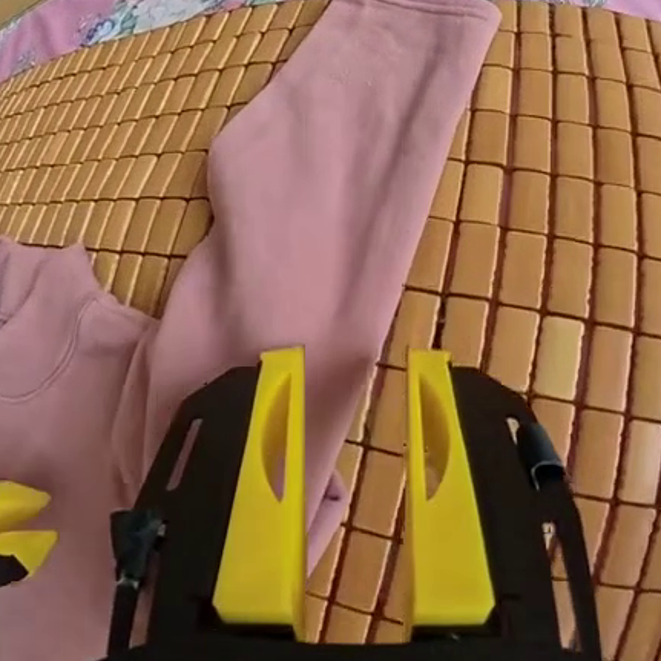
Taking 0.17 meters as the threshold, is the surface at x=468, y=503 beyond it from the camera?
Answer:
no
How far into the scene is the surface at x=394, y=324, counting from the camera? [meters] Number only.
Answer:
0.206
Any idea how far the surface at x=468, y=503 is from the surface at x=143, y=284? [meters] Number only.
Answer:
0.242
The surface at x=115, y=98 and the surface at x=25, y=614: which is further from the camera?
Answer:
surface at x=115, y=98
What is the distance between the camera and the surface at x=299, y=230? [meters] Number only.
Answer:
0.222
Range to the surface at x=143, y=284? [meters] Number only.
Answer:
0.257
